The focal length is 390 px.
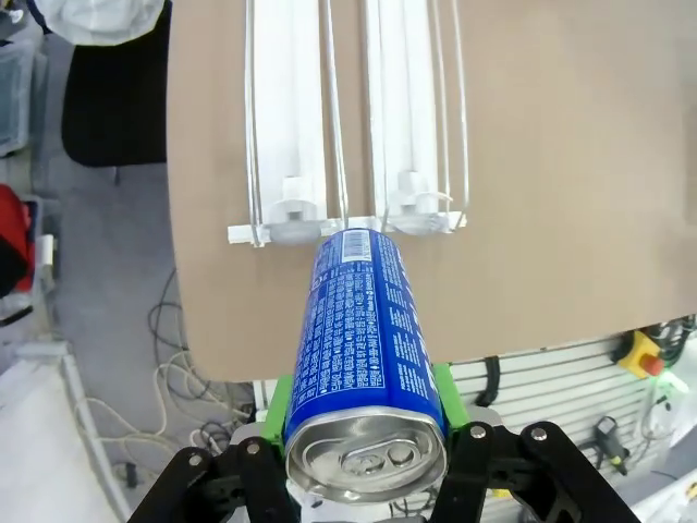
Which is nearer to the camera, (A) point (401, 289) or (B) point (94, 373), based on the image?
(A) point (401, 289)

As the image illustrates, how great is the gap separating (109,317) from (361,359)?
1446mm

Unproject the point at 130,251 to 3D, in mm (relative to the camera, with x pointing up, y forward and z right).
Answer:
(106, 1208, -783)

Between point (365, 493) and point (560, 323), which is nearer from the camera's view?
point (365, 493)

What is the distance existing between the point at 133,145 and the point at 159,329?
0.72 m

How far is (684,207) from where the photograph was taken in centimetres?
46.7

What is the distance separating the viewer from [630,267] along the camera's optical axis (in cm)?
47.2

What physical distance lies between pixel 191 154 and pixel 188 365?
115.1 cm

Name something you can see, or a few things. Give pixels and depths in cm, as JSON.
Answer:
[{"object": "worktop", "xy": [545, 163], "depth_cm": 41.5}, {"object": "dispenser", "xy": [401, 121], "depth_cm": 37.5}, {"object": "blue can", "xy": [365, 349], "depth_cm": 12.3}]

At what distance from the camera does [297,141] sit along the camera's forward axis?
36.5 cm

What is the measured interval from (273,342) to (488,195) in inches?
11.31

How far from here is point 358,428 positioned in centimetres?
10.3

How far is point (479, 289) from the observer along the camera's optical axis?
44.1 centimetres

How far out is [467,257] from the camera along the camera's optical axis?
1.410ft

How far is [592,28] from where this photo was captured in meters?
0.38

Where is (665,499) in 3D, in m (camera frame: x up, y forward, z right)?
(-0.603, 0.720, 0.857)

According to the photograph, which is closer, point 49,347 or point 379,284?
point 379,284

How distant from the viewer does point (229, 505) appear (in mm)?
100
